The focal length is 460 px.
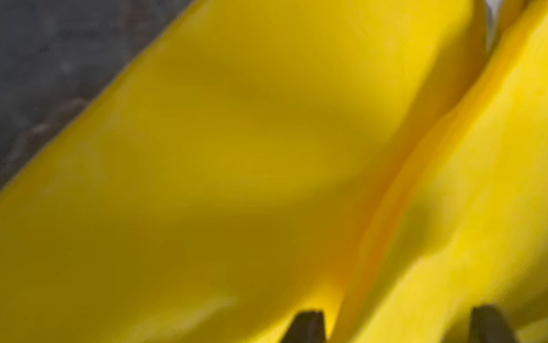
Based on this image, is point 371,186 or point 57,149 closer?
point 57,149

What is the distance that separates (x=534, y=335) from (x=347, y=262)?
0.081 m

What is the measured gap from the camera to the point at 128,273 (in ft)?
0.294

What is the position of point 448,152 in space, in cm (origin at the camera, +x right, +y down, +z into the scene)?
(3.8, -0.4, 9.6)

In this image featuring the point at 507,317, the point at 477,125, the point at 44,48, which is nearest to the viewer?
the point at 44,48

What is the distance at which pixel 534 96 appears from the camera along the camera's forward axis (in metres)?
0.096

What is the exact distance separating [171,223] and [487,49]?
0.073 m

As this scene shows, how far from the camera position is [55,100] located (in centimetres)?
7.8

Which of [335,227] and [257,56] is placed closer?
[257,56]

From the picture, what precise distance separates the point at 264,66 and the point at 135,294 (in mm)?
42

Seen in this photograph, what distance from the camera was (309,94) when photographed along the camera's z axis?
86 millimetres

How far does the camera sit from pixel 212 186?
3.46 inches

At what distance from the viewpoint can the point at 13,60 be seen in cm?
7.3

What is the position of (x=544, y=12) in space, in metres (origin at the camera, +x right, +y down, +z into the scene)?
(0.059, -0.032, 0.087)

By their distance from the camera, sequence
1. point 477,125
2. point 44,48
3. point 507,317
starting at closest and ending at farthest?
point 44,48 < point 477,125 < point 507,317

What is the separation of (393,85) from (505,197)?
4.4cm

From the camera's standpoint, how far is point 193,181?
87 mm

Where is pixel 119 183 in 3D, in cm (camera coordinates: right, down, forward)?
(-2.3, 0.1, 8.3)

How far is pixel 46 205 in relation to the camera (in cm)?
8.1

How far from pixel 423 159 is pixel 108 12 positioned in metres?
0.065

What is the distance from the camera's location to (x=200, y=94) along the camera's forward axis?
0.081m

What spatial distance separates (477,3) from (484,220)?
0.051m

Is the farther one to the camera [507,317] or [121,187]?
[507,317]
